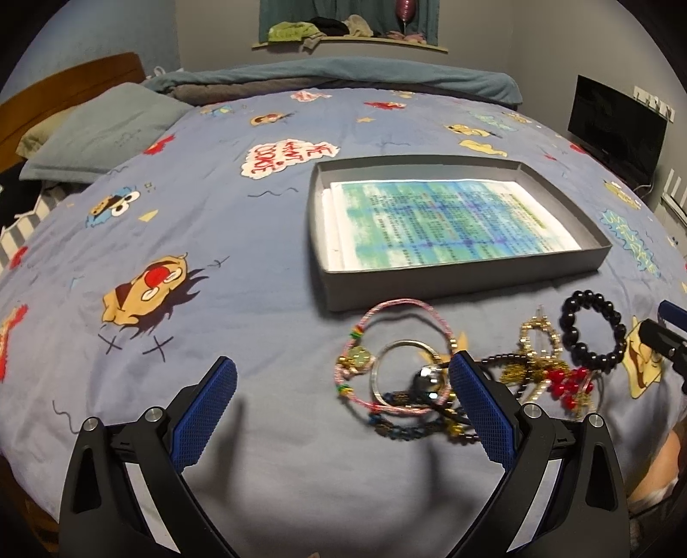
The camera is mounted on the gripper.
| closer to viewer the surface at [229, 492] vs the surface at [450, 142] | the surface at [229, 492] |
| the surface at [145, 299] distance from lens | 18 centimetres |
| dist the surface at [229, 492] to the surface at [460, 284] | 19 centimetres |
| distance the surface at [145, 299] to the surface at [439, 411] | 23 centimetres |
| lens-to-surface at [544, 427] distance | 5 centimetres |
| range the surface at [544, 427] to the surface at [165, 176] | 52 centimetres |
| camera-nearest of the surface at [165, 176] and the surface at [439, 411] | the surface at [439, 411] |
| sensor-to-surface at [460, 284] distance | 17 centimetres |
